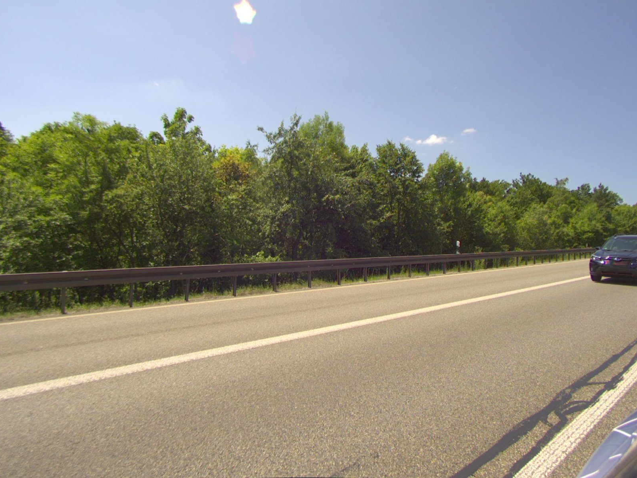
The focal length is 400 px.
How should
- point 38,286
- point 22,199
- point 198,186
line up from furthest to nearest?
1. point 198,186
2. point 22,199
3. point 38,286

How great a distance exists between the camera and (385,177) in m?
26.4

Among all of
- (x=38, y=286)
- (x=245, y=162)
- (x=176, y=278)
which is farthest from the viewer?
(x=245, y=162)

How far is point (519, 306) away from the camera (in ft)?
28.9

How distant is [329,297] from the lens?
968 centimetres

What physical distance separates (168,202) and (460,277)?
1244 cm

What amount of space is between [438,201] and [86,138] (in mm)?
23185

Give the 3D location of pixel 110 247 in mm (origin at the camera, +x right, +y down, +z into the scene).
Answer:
(-8799, 339, 16539)

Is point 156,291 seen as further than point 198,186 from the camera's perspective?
Yes

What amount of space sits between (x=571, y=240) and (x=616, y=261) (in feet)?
139

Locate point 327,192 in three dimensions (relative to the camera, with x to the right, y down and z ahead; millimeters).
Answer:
(416, -2211, 19337)

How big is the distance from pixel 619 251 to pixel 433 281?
263 inches

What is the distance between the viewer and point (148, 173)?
51.1ft

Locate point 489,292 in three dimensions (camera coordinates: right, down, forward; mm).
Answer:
(4692, 1406, 10961)

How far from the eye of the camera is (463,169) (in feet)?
102

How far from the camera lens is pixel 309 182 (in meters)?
20.1

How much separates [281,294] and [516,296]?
6048 millimetres

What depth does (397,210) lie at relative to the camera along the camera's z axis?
2593 centimetres

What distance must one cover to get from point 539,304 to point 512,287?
3147mm

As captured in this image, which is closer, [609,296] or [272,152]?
[609,296]

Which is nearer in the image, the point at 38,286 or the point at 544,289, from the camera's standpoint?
the point at 38,286

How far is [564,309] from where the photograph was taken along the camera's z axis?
28.0 ft

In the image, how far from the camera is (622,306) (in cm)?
898
